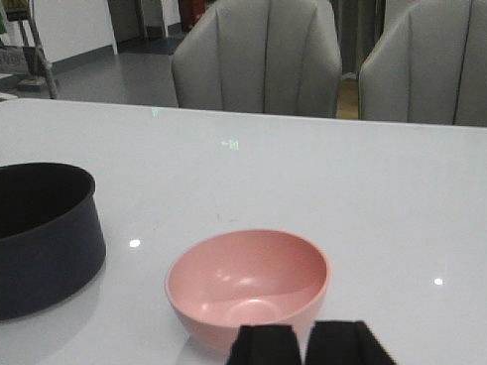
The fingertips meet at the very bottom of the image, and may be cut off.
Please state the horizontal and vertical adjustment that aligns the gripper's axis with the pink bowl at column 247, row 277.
It's 1.8 in to the left and 5.2 in down.
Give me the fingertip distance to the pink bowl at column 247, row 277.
The pink bowl at column 247, row 277 is 13.5 in away.
